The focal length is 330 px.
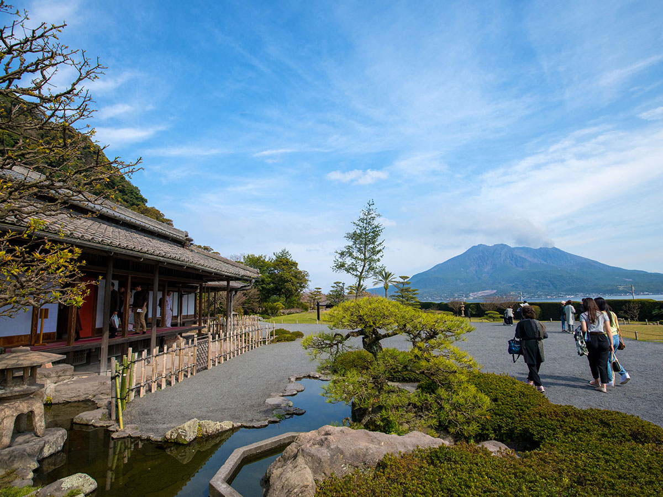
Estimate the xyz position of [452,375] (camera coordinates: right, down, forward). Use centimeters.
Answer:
(181, 190, 500)

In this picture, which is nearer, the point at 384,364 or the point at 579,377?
the point at 384,364

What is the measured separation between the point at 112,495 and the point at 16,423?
8.23ft

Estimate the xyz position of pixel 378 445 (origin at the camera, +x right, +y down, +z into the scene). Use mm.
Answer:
(506, 2134, 3623)

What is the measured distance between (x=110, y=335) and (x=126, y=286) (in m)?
1.58

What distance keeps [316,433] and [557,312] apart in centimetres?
2977

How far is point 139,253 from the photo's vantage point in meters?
7.99

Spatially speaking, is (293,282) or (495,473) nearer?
(495,473)

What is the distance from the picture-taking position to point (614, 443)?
3.51 metres

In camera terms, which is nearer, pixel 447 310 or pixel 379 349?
pixel 379 349

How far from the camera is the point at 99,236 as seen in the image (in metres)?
7.23

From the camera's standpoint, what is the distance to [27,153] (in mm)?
3557

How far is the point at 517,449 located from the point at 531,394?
879 mm

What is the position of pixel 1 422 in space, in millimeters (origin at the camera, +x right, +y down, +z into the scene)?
(-4265, 2245, 4320)

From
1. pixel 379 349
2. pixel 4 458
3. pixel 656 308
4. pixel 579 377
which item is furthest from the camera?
pixel 656 308

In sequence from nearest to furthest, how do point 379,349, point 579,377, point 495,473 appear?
point 495,473
point 379,349
point 579,377

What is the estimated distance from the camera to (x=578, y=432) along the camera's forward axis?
3.87m

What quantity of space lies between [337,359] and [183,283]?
41.8 feet

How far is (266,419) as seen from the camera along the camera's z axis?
20.3ft

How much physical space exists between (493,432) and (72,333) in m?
9.66

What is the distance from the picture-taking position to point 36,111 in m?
3.97

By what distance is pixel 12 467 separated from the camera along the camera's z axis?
13.6 ft

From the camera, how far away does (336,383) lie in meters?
5.00
